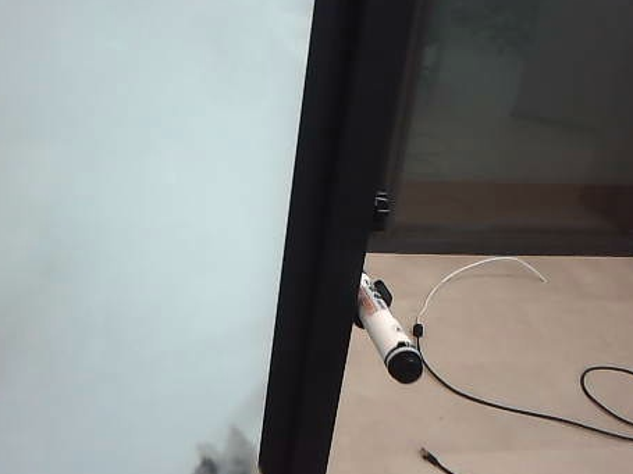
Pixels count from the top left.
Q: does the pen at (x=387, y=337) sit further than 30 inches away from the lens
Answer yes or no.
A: no
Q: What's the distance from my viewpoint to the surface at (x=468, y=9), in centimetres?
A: approx. 188.1 centimetres
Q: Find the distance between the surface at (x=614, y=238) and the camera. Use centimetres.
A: approx. 235.6 centimetres
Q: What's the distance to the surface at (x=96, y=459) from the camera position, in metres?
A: approx. 0.335 metres
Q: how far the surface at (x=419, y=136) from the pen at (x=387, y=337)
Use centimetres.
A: approx. 182.9 centimetres
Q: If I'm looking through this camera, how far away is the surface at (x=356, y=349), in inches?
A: approx. 66.1 inches
